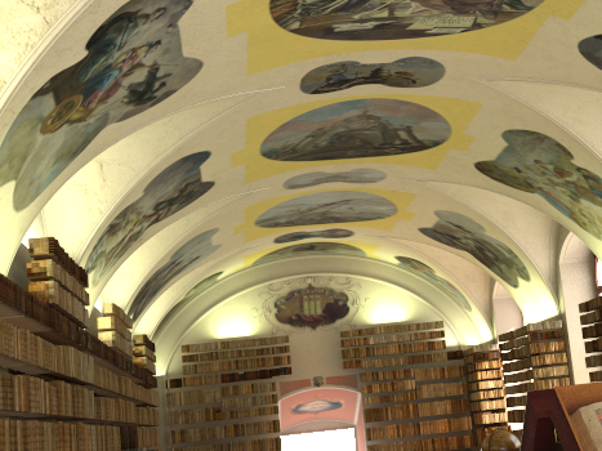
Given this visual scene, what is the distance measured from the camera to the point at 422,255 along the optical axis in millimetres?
35350

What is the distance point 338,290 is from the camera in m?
38.1

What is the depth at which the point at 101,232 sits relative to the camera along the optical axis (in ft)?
67.1

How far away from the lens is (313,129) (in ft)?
72.2

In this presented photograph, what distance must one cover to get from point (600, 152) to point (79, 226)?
927 cm

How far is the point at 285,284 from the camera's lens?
125ft

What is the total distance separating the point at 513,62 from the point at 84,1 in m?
8.15

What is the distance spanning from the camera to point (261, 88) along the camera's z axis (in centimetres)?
1837

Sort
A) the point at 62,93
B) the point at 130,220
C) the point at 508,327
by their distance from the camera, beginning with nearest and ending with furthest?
the point at 62,93, the point at 130,220, the point at 508,327

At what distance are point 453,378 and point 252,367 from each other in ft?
21.9

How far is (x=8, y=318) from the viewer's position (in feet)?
46.4

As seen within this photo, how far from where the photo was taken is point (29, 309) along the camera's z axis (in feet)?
46.1

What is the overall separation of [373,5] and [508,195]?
10521 mm

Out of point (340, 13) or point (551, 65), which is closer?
point (340, 13)

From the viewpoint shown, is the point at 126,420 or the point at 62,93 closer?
the point at 62,93

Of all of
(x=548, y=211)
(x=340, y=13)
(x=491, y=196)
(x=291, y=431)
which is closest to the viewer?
(x=340, y=13)

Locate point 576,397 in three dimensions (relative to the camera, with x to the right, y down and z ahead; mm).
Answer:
(1732, 1084, 7103)

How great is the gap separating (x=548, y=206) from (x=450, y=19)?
9022 millimetres

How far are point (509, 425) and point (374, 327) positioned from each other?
5330mm

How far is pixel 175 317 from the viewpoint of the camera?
37.7 m

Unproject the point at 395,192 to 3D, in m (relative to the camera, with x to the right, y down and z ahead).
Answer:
(2.33, -0.81, 28.22)

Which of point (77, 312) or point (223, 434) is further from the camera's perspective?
point (223, 434)

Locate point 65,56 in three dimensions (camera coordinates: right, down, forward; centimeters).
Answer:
(-256, -186, 1274)
